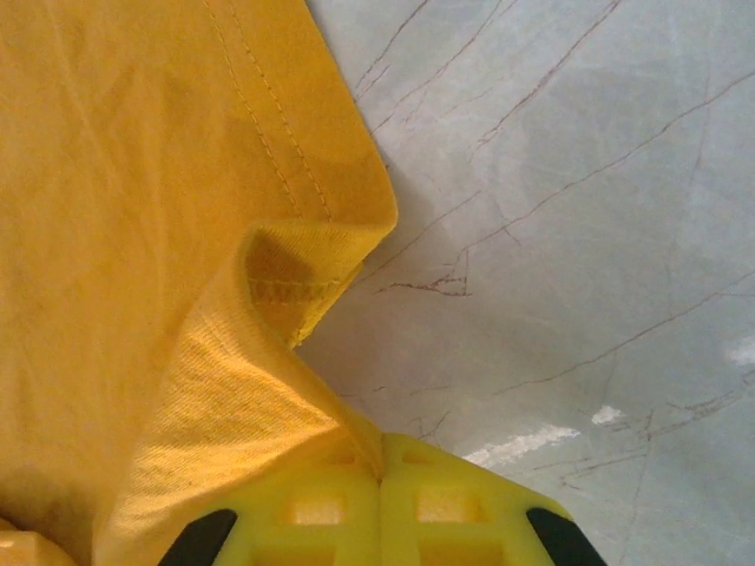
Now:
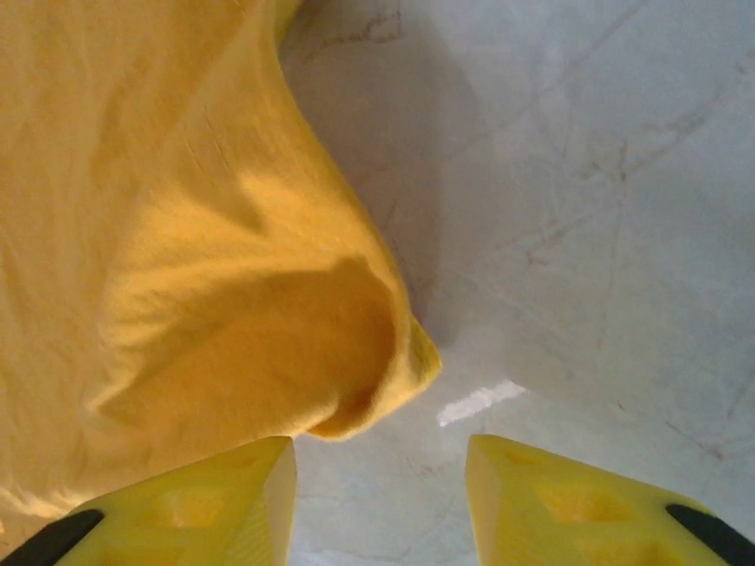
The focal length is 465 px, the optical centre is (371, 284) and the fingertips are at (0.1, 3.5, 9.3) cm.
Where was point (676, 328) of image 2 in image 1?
[691, 559]
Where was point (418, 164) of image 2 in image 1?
[469, 392]
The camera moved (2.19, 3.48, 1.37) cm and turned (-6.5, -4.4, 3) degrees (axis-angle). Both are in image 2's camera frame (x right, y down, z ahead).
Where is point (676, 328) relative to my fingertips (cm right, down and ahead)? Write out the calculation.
Same point in image 1: (691, 559)
Lens distortion: small
With the camera's turn undone = (691, 559) rotated by (6.5, 4.4, -3) degrees = (739, 488)
Parallax in y = 488 - 328 = 160 px
Pixels from centre = 488 - 284 = 204 px
Depth = (focal length * move down - pixels from centre * move ahead) / parallax = (465 * 3.48 - 204 * 1.37) / 160 = (1618.2 - 279.48) / 160 = 1338.72 / 160 = 8.4 cm
Right of the camera = (x - centre x) * depth / focal length = (676 - 371) * 8.4 / 465 = 5.5 cm
Down from the camera = (y - centre y) * depth / focal length = (328 - 284) * 8.4 / 465 = 0.8 cm
Offset = (right, down, depth) - fingertips = (5.5, 0.8, 8.4) - (0.1, 3.5, 9.3) = (5.4, -2.7, -0.9) cm
Between the fingers? no
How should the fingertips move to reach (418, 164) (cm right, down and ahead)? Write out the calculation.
Same point in image 1: (469, 392)
Lens distortion: small
With the camera's turn undone = (469, 392) rotated by (6.5, 4.4, -3) degrees = (509, 333)
Parallax in y = 333 - 164 = 169 px
Pixels from centre = 333 - 284 = 49 px
Depth = (focal length * move down - pixels from centre * move ahead) / parallax = (465 * 3.48 - 49 * 1.37) / 169 = (1618.2 - 67.13) / 169 = 1551.07 / 169 = 9.2 cm
Right of the camera = (x - centre x) * depth / focal length = (418 - 371) * 9.2 / 465 = 0.9 cm
Down from the camera = (y - centre y) * depth / focal length = (164 - 284) * 9.2 / 465 = -2.4 cm
Offset = (right, down, depth) - fingertips = (0.9, -2.4, 9.2) - (0.1, 3.5, 9.3) = (0.8, -5.9, -0.1) cm
Between the fingers? no
